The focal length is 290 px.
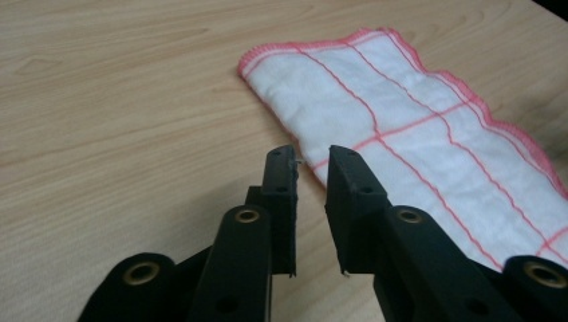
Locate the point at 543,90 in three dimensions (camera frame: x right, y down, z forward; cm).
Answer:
(21.5, -5.9, 24.0)

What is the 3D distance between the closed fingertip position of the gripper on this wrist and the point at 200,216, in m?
0.052

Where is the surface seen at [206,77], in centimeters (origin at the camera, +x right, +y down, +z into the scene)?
(-4.8, -5.2, 17.9)

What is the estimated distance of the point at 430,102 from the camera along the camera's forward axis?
0.599 feet

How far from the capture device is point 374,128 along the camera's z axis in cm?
15.8

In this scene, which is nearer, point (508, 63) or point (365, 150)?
point (365, 150)

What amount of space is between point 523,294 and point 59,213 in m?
0.152

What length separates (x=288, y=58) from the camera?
0.569 ft

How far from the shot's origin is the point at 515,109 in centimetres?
21.8

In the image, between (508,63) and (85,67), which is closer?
(85,67)

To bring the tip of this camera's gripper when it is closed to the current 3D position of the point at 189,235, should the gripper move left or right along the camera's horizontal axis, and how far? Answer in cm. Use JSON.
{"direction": "left", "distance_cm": 5.0}

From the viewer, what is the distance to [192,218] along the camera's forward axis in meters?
0.128

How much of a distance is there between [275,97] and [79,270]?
0.118m

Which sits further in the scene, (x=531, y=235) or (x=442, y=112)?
(x=442, y=112)

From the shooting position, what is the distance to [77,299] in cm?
10.4

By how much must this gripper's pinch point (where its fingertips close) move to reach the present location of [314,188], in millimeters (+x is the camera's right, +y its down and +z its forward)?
(6, 6, 34)

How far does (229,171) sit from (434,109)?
130 millimetres

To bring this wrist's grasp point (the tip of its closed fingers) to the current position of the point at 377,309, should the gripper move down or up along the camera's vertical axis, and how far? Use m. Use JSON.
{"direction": "down", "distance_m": 0.054}

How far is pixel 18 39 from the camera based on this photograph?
16.9 centimetres

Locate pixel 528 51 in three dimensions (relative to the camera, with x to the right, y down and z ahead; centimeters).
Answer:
(23.2, -10.4, 27.4)

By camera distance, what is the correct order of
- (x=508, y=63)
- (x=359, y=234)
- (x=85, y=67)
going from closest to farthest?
1. (x=359, y=234)
2. (x=85, y=67)
3. (x=508, y=63)

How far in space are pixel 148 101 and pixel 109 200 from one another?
0.200 ft

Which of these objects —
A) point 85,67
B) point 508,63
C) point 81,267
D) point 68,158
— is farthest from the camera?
point 508,63

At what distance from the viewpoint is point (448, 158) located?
0.161 meters

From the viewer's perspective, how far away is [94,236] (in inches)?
4.61

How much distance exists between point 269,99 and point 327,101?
0.032 m

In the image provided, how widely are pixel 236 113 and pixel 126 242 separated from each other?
0.282 feet
